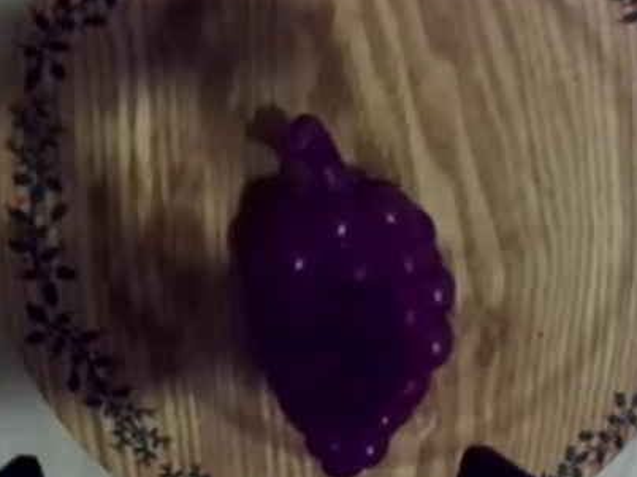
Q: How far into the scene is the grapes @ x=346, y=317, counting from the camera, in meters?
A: 0.231m
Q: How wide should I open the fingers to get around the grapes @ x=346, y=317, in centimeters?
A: 8.7cm
